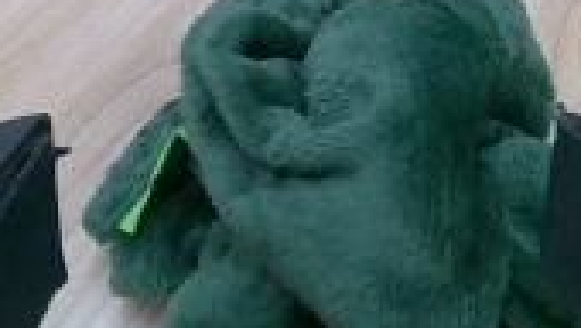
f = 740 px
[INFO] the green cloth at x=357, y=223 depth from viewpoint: 14 cm
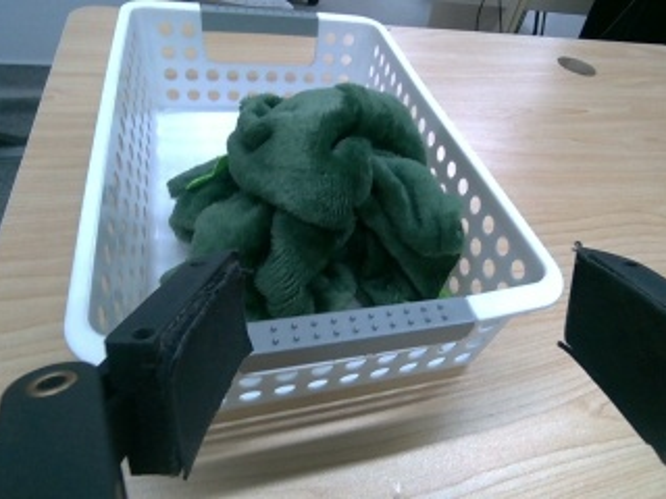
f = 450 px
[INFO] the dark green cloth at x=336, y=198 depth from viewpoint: 17 cm
